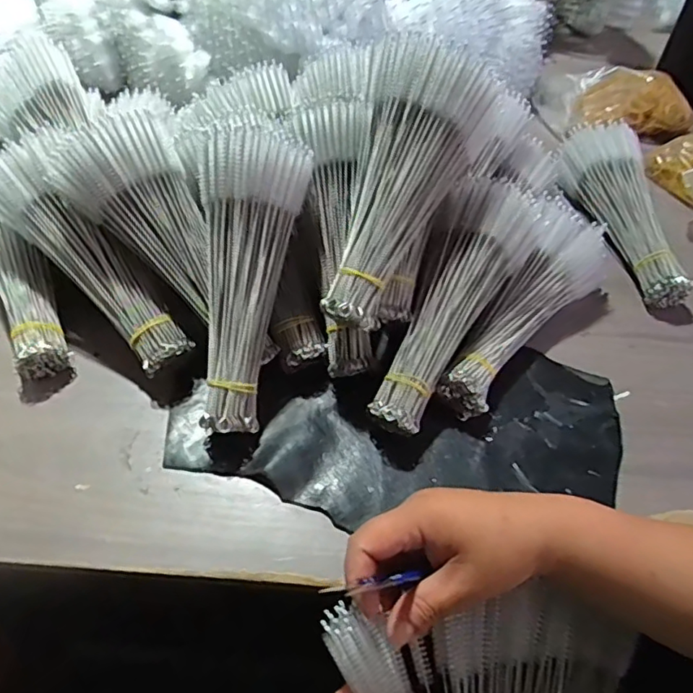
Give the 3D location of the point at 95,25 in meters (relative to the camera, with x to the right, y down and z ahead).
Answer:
(-0.323, -0.412, 0.756)

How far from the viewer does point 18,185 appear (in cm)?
50.0

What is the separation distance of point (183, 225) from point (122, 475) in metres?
0.209

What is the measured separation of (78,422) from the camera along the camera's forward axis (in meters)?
0.490

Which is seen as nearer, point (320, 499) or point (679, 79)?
point (320, 499)

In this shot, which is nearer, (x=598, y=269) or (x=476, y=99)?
(x=476, y=99)

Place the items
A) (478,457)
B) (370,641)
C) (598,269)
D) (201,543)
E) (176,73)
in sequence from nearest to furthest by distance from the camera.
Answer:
(370,641) < (201,543) < (478,457) < (598,269) < (176,73)

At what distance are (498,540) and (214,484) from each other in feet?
0.756

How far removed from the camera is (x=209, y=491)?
1.484 feet

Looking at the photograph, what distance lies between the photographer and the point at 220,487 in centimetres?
45.4

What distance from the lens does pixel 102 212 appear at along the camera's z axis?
1.585 feet

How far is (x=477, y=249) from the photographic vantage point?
490 mm

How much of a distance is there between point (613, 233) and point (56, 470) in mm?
585

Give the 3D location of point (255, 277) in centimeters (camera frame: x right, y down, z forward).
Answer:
(-7.2, -5.4, 46.0)

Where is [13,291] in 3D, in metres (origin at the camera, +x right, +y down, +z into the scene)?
(-0.295, -0.048, 0.520)

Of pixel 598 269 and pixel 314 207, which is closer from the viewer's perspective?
pixel 314 207

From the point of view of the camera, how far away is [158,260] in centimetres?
48.8

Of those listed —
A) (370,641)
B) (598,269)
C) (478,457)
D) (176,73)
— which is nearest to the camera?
(370,641)

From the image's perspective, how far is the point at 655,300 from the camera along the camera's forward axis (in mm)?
574

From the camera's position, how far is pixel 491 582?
0.321 metres

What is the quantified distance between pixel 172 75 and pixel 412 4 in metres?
0.310

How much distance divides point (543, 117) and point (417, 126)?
1.399 feet

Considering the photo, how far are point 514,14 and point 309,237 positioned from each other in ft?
1.526
